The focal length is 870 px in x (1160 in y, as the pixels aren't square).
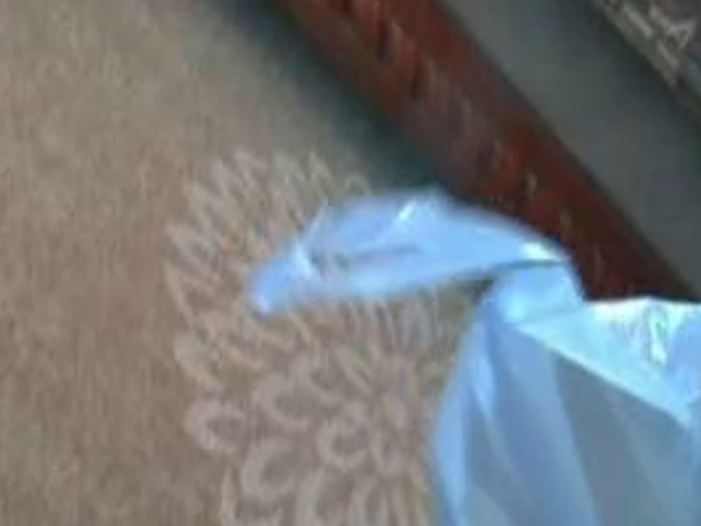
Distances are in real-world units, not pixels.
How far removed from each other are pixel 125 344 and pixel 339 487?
18.0 centimetres

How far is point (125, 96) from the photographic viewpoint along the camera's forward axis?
2.330 ft

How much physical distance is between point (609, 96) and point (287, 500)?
381 millimetres

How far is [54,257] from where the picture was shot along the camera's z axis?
0.567 m

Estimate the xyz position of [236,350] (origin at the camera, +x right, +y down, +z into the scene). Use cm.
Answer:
(-8.6, 4.9, 64.2)

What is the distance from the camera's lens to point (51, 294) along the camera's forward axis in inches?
21.62

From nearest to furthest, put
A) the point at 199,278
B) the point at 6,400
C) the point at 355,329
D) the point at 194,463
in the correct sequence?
the point at 6,400 < the point at 194,463 < the point at 199,278 < the point at 355,329

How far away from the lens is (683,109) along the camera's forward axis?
76.9 cm

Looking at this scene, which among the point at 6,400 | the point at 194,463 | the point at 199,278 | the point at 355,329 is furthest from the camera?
the point at 355,329

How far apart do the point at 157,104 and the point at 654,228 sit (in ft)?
1.434

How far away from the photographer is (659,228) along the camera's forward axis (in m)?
0.814

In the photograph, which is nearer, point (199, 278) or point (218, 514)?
point (218, 514)

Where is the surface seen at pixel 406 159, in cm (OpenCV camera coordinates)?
(5.3, -8.0, 97.0)

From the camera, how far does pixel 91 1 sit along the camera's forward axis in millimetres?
744

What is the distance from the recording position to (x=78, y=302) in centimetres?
56.1

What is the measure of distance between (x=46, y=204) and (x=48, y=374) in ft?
0.365

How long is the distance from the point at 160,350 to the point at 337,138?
0.353 metres

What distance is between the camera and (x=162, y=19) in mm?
806

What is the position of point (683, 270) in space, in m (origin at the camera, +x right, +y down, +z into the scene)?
(0.285, 0.010, 0.826)

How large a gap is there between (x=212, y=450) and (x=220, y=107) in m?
0.296

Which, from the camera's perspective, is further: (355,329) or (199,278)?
(355,329)

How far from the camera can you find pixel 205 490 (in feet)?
1.816

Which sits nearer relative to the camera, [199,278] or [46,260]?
[46,260]
